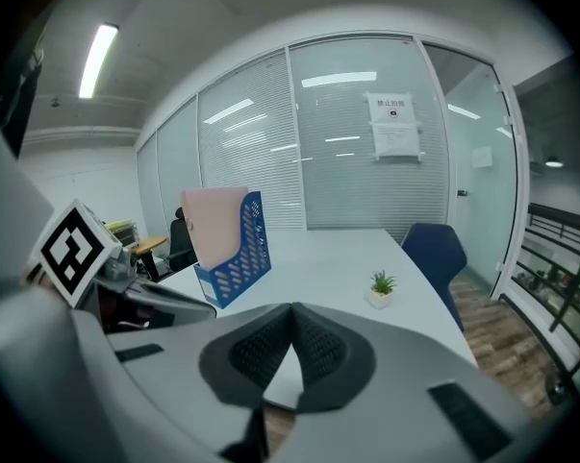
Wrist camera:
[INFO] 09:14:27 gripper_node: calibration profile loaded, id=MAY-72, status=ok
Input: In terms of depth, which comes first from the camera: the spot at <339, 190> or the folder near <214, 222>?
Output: the folder near <214, 222>
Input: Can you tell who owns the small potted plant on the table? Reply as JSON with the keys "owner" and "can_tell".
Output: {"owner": null, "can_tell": false}
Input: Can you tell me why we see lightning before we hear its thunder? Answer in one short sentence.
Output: Light travels much faster than sound, so the flash reaches us first.
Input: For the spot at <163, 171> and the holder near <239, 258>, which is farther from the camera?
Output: the spot at <163, 171>
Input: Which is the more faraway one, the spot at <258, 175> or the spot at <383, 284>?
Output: the spot at <258, 175>
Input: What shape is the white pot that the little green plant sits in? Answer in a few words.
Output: Roughly a cube
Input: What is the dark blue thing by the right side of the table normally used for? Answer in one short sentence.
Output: It is a chair, normally used for sitting on.
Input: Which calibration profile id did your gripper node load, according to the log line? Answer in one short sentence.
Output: The calibration profile id loaded was MAY-72.
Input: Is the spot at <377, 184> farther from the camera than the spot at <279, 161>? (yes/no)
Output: no
